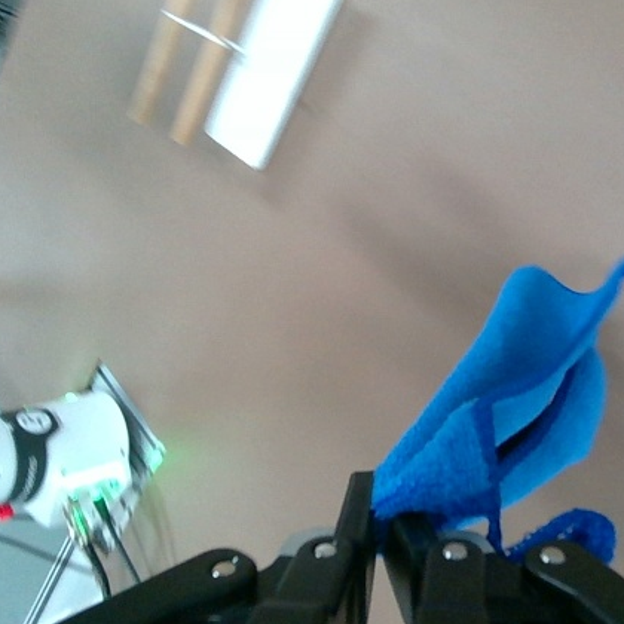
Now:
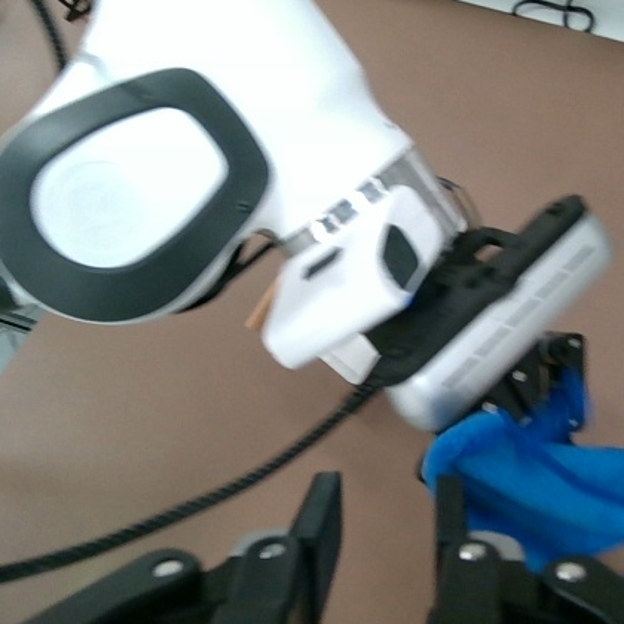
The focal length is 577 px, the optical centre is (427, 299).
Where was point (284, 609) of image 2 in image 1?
on the gripper
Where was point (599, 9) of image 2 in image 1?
out of view
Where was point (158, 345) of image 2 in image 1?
[82, 154]
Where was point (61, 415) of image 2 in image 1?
[18, 232]
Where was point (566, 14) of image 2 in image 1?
out of view
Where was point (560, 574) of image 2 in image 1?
on the gripper
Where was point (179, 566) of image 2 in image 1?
on the gripper
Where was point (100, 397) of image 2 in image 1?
[45, 211]
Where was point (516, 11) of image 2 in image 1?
out of view
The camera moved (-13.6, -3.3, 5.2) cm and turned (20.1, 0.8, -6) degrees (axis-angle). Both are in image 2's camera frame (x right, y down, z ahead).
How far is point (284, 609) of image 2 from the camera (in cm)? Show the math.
In image 1: it moves with the camera, so can't triangulate
Depth: about 9.5 cm
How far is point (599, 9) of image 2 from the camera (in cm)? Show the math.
In image 1: out of view, so can't triangulate
Depth: about 72.4 cm
